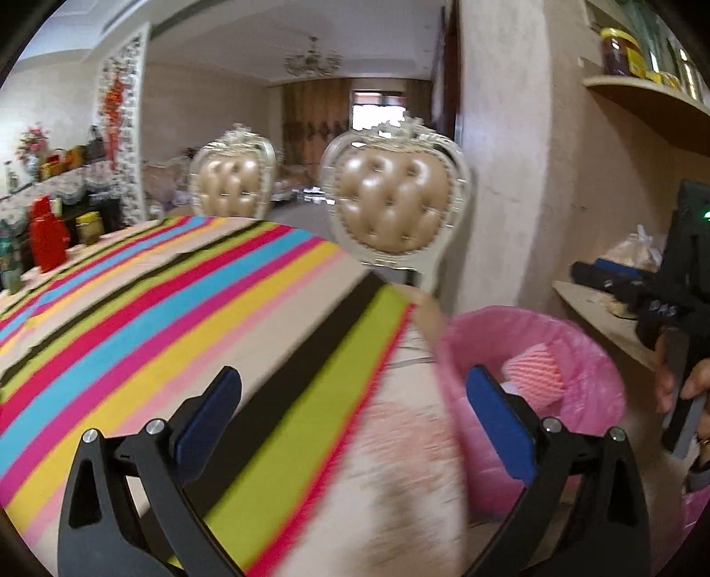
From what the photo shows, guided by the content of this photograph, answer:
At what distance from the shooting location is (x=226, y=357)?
252mm

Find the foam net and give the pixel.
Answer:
[532, 373]

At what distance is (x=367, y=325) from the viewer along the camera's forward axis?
1.025 ft

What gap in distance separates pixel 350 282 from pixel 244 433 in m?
0.270

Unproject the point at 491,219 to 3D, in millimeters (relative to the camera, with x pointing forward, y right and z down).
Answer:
(655, 368, -197)

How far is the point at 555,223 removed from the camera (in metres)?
0.358

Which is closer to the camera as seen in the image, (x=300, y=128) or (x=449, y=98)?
(x=449, y=98)

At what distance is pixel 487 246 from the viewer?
69.1 centimetres

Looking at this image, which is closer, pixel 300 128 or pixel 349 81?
pixel 349 81

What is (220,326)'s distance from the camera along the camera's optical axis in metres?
0.295

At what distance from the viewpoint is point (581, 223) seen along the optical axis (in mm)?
331

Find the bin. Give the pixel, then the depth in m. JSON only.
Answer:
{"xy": [576, 355], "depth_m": 0.267}

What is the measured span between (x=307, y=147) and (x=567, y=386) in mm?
5725

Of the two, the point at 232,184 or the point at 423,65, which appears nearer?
the point at 232,184

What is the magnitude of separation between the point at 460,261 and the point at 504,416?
105.6cm

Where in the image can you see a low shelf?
[599, 319]

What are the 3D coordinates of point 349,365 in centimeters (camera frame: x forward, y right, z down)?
(25.4, -0.6, 7.0)

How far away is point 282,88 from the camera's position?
4381mm

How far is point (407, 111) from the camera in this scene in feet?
13.389

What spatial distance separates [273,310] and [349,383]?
0.489 feet
